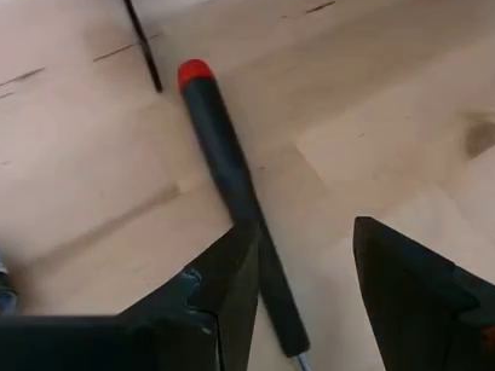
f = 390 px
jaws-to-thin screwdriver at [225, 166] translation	left by 2.5 cm, up by 1.2 cm, forward by 2.7 cm
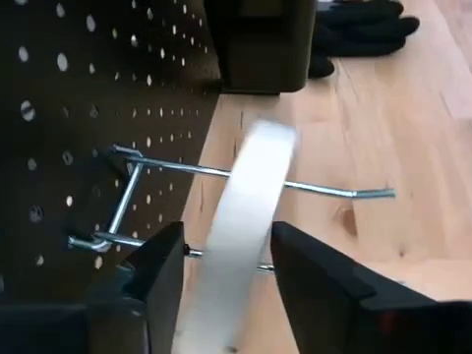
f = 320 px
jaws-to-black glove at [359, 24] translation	right by 16.1 cm, up by 9.9 cm, forward by 29.4 cm
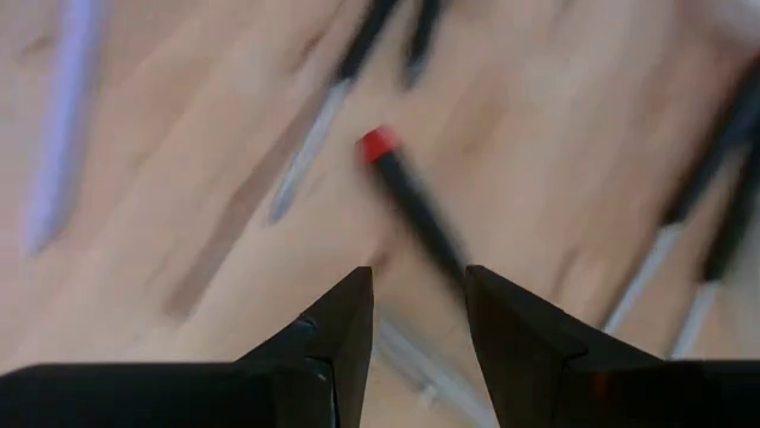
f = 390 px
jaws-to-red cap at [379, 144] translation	left by 1.2 cm, up by 3.2 cm, forward by 4.6 cm
